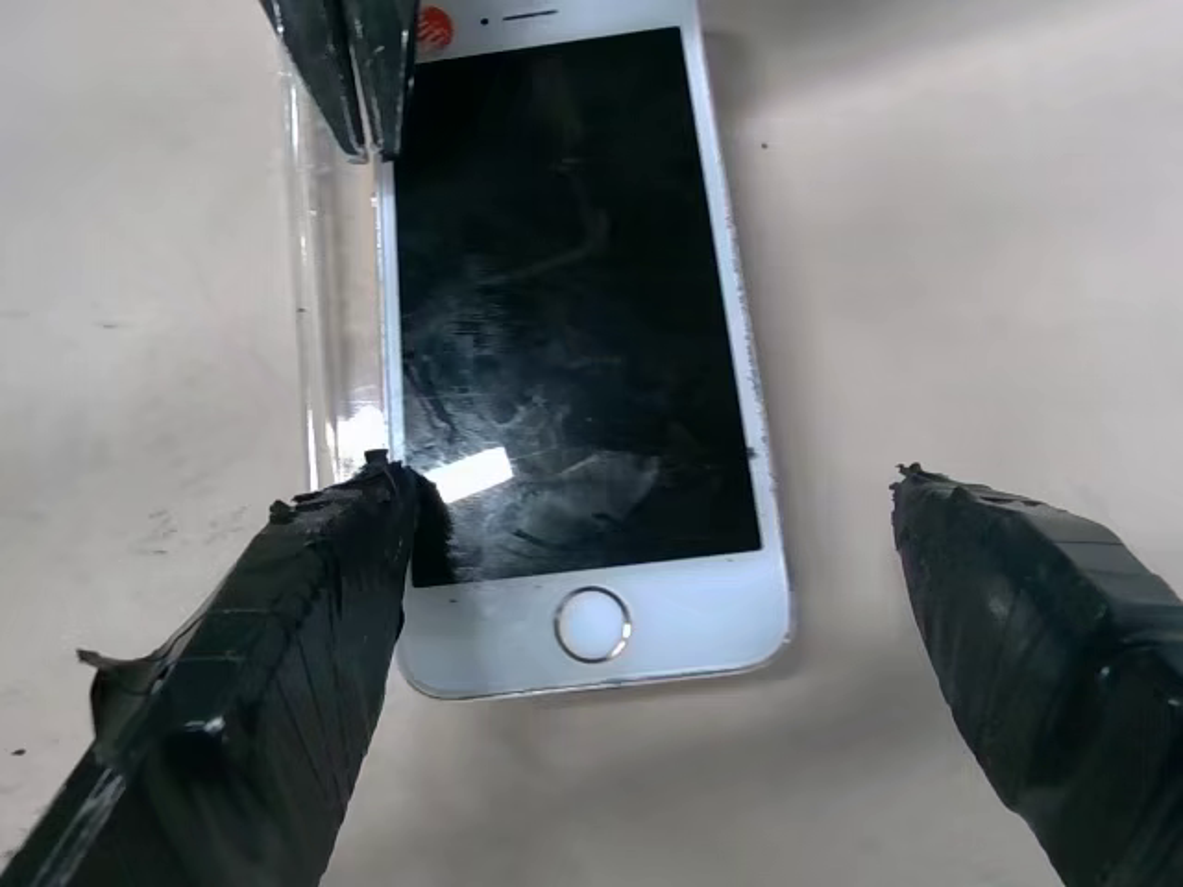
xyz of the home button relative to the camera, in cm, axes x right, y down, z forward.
[0.2, 2.5, 9.7]
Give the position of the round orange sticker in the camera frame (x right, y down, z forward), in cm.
[-2.4, -6.9, 12.0]
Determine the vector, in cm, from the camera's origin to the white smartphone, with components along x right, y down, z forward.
[-0.1, -0.9, 10.5]
